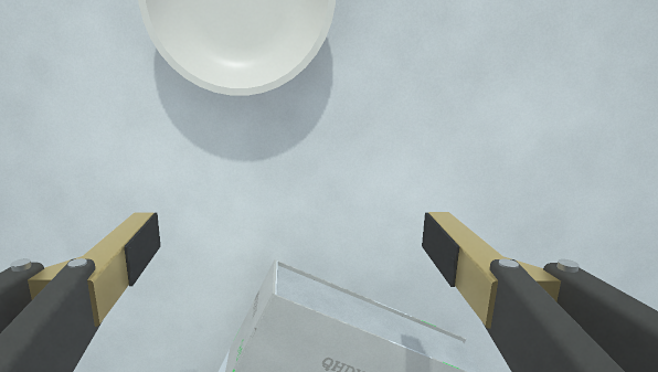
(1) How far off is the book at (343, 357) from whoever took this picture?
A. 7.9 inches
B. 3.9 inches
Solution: A
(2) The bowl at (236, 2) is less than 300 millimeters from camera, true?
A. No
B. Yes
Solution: B
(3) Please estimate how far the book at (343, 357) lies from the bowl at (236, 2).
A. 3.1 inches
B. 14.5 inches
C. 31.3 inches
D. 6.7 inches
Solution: D
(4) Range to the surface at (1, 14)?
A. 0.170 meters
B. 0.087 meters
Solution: A
